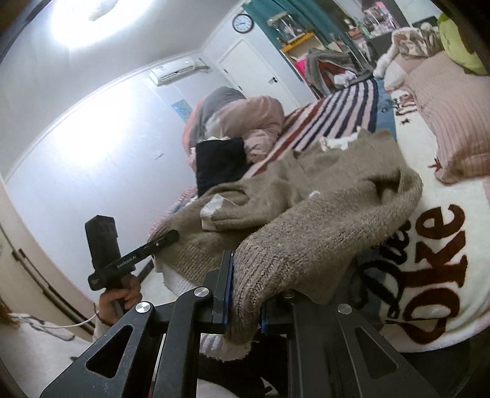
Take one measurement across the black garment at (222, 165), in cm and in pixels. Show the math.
Physical size ≈ 23.4 cm
Edge pixels: (196, 169), (246, 163)
Apparent size = sqrt((246 - 196)^2 + (169 - 163)^2) = 50 px
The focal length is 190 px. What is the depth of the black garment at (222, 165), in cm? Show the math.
Depth = focal length * physical size / apparent size = 190 * 23.4 / 50 = 88.9 cm
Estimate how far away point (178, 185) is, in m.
2.51
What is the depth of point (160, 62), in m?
2.32
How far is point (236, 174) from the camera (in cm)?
82.8
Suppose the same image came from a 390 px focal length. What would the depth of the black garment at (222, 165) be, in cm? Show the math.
Depth = focal length * physical size / apparent size = 390 * 23.4 / 50 = 182.5 cm
